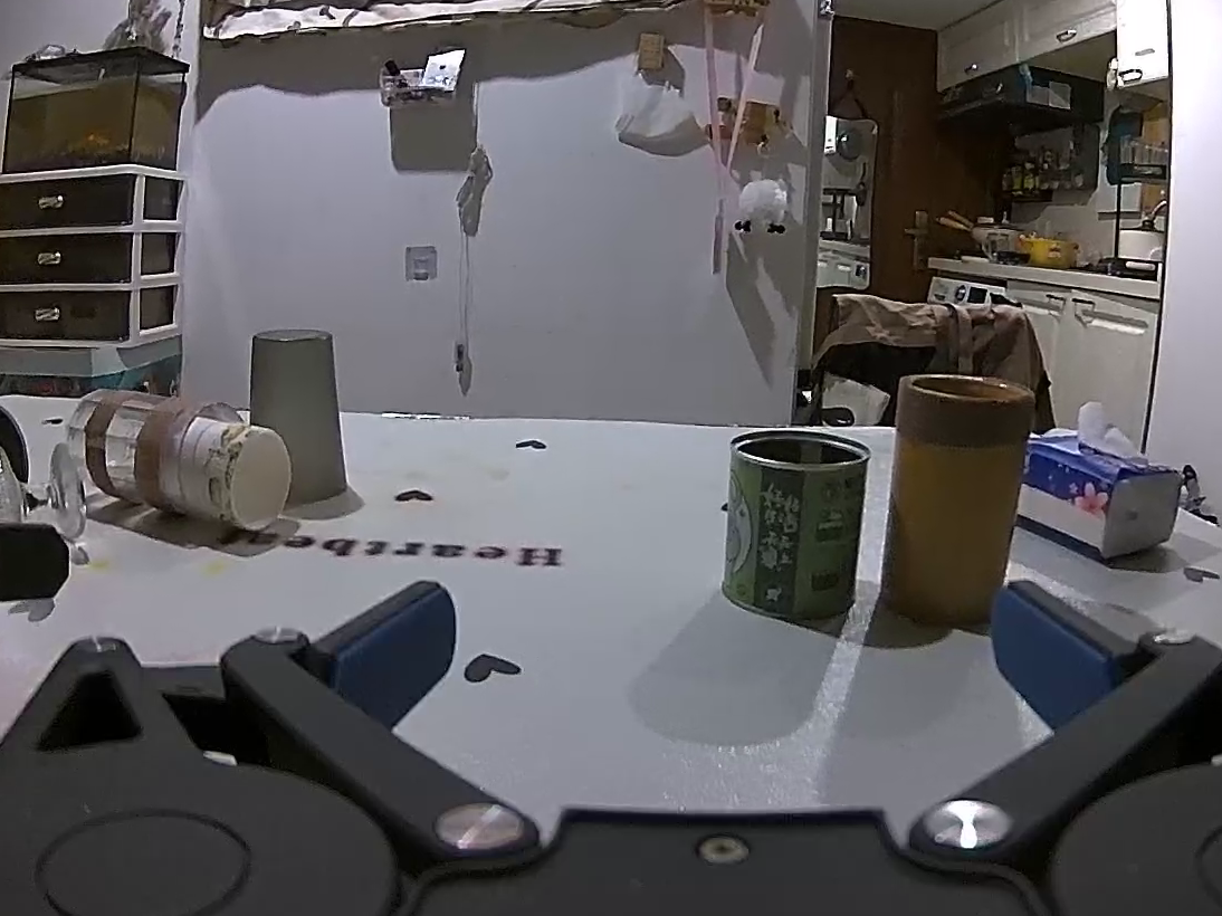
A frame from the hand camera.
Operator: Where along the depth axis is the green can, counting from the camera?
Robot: 402 millimetres
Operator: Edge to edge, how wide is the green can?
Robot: 67 millimetres
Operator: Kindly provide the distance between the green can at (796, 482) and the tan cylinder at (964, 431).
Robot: 85 millimetres
